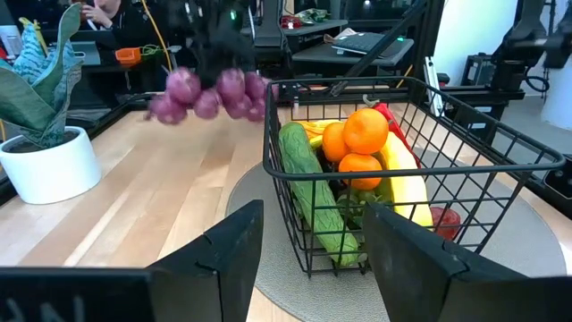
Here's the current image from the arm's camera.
**Question:** What's the z-distance of the spot at pixel <66, 110> from the camera? Answer in centimetres.
**Answer:** 37.8 centimeters

**Question:** Guess how far the spot at pixel <525, 29> is from the lens. Answer in centimetres.
**Answer:** 65.9 centimeters

**Question:** Estimate the distance from the camera to the spot at pixel <96, 122>. Answer in centimetres.
**Answer:** 59.6 centimeters

